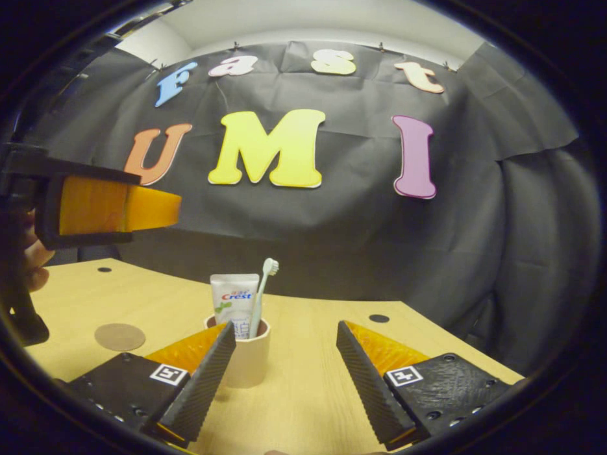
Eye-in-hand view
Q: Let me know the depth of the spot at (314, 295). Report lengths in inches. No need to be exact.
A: Around 24 inches.
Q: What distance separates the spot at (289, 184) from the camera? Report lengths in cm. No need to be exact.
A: It's roughly 60 centimetres from the lens.
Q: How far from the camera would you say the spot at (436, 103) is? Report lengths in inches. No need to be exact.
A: 22 inches or so.
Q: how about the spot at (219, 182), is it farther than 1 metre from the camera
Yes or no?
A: No.
